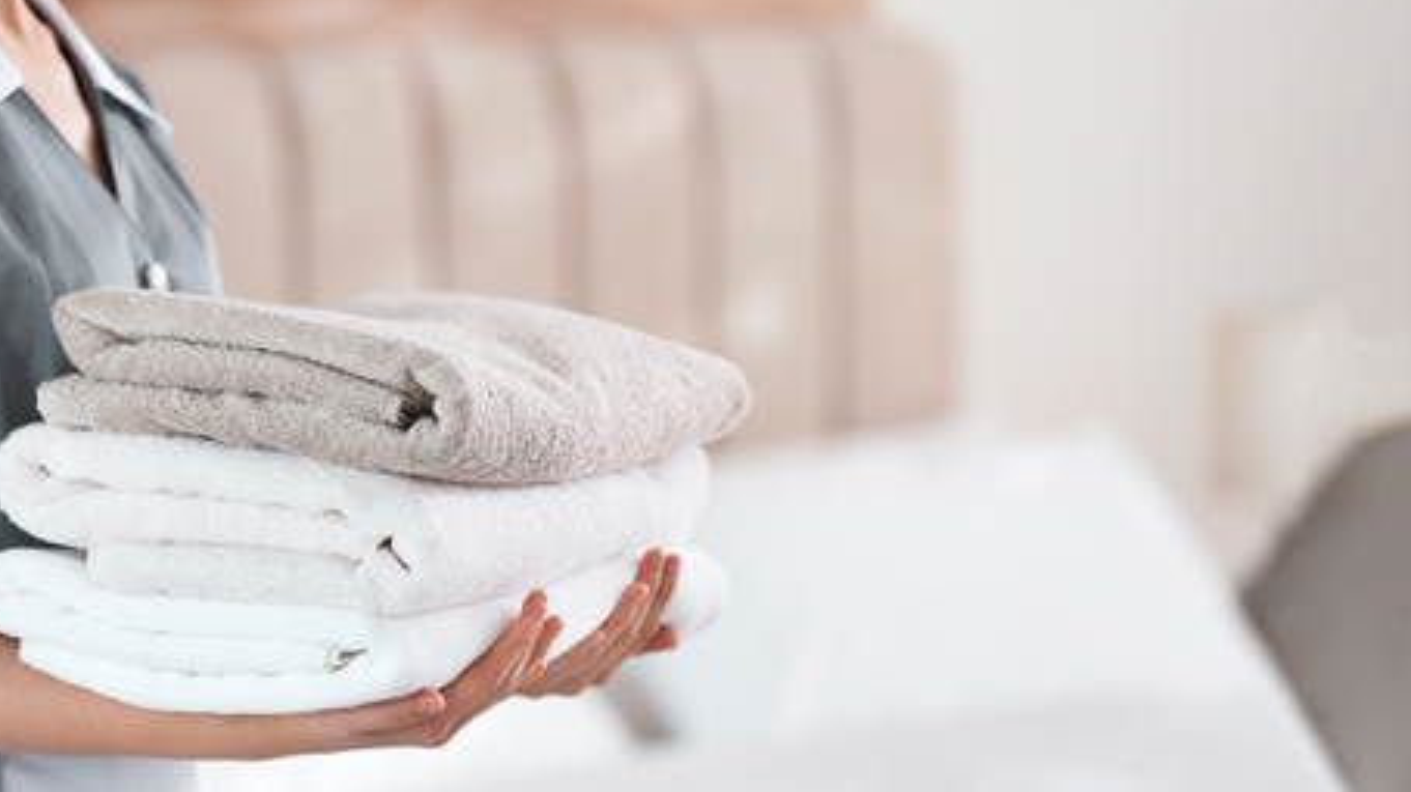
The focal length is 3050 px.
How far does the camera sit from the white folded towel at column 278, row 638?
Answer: 5.0 ft
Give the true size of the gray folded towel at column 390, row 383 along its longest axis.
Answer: 1.2 ft
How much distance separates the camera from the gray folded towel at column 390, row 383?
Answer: 4.9 ft
